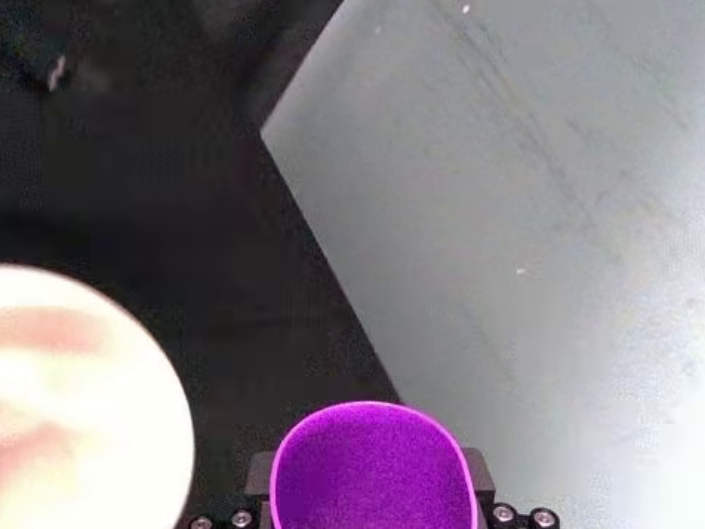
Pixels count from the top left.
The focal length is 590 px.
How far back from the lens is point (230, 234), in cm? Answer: 46.6 cm
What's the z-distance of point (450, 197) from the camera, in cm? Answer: 77.6 cm
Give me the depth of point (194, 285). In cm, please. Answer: 41.5 cm
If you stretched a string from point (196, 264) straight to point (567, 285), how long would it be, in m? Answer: 0.447 m
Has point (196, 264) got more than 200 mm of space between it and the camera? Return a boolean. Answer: true
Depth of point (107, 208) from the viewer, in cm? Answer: 40.6 cm
